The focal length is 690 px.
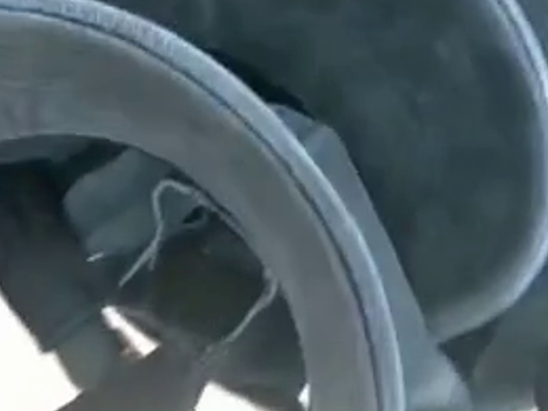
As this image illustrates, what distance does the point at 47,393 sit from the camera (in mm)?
267

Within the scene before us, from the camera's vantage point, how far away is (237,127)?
0.109 metres

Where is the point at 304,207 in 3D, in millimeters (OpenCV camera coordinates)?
(5, 1, 111)

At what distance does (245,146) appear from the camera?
0.111 m

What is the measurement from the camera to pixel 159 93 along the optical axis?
0.378 ft

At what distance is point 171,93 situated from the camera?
0.371 feet

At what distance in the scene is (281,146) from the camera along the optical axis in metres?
0.109

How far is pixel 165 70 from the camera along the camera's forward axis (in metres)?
0.109

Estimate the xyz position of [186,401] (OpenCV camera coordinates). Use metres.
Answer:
(-0.012, 0.027, 0.094)

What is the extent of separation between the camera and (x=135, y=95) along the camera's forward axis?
12.0cm

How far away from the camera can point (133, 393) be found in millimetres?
82
